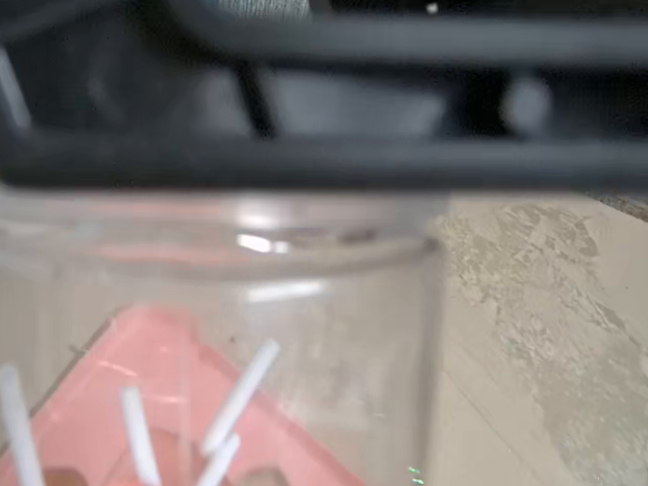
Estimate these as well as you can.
### depth of point column 460, row 378 relative to point column 220, row 460, how much more
Use cm.
39.6 cm

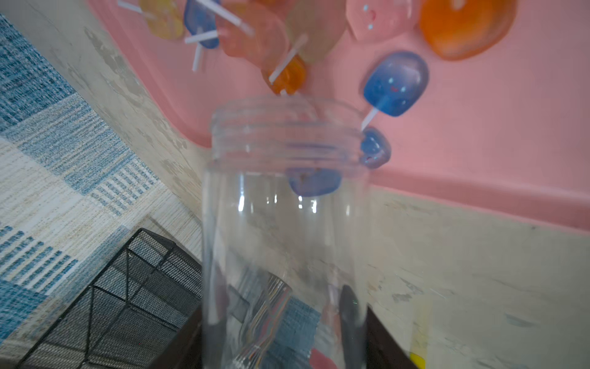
### depth of point column 54, row 339 relative to point column 207, row 118, how much more
Use cm.
17.8 cm

